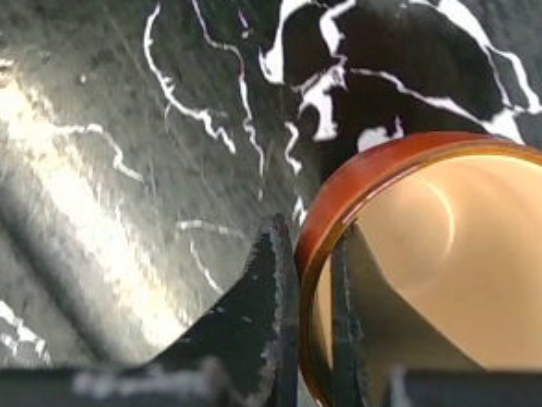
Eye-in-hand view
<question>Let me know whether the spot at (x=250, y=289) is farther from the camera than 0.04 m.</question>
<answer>Yep.</answer>
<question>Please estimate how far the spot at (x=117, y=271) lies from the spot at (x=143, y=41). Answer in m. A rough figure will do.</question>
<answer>0.06</answer>
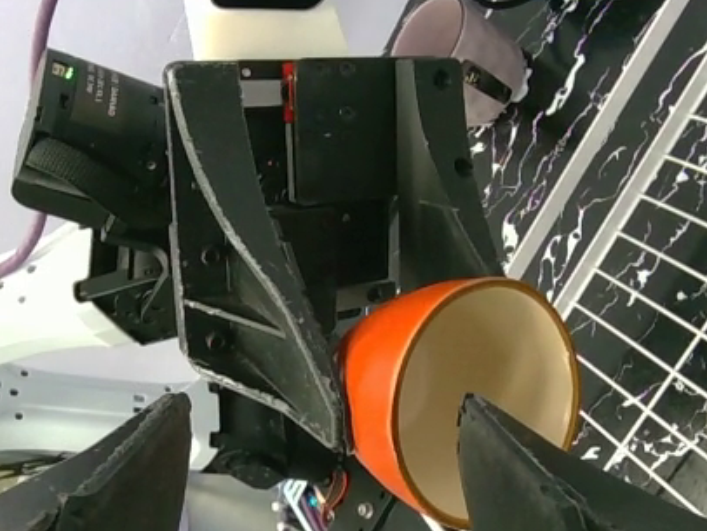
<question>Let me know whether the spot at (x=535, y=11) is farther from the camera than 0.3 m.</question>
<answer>Yep.</answer>
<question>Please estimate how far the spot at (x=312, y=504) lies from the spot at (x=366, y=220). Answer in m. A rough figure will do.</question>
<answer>0.47</answer>
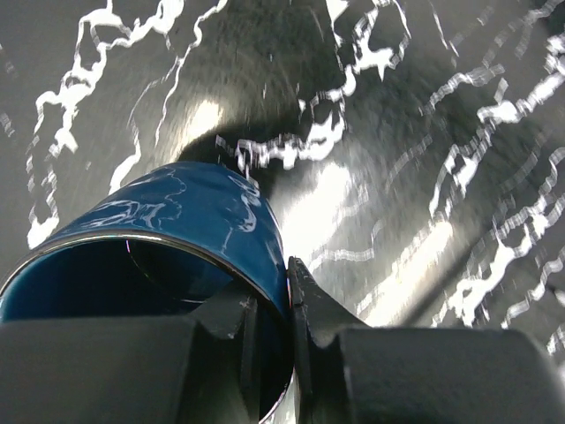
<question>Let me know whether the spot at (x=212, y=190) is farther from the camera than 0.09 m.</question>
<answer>Yep.</answer>
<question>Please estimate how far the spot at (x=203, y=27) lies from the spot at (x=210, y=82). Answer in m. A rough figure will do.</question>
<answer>0.03</answer>
